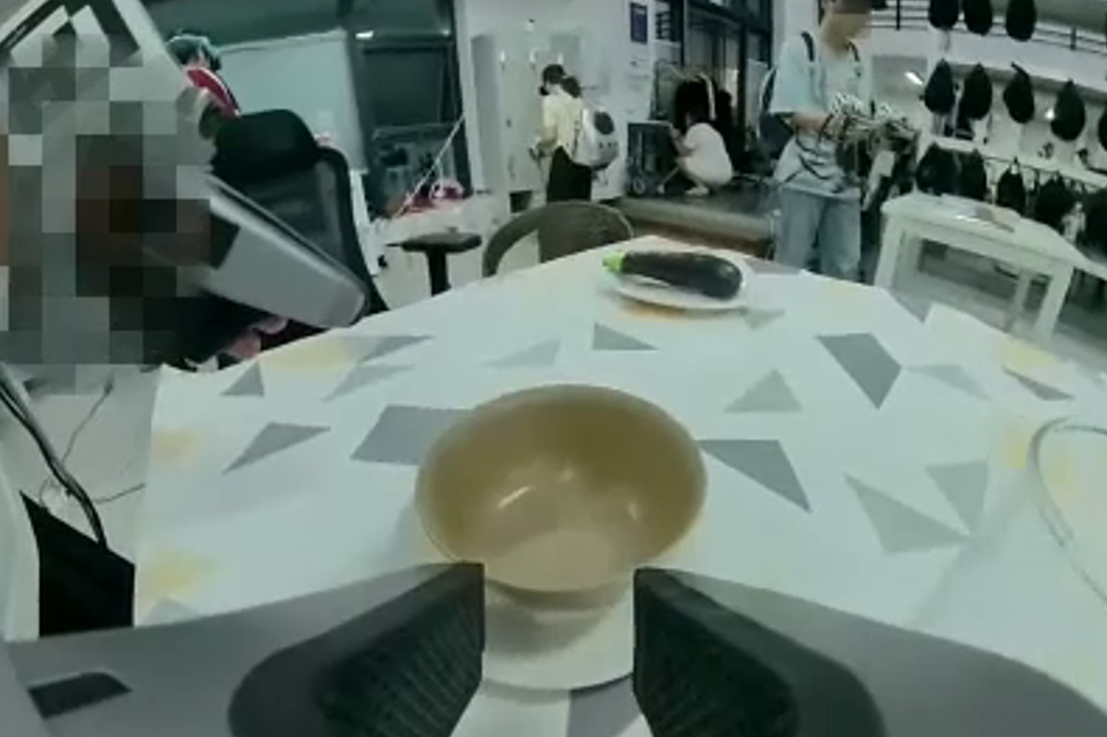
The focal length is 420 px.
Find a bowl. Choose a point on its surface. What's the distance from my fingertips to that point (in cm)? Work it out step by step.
Where the fingertips would meet: at (534, 560), depth ≈ 10.7 cm
Bowl: at (570, 486), depth ≈ 21.2 cm
Ahead = object depth - fingertip depth = 21.2 - 10.7 = 10.5 cm
Right of the fingertips ≈ 1.2 cm
Down from the fingertips ≈ 1.1 cm
Total distance = sqrt(ahead^2 + right^2 + down^2) = sqrt(10.5^2 + 1.2^2 + 1.1^2) = 10.6 cm
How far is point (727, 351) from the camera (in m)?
0.35
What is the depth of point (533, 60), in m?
3.12
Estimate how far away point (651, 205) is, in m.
3.73
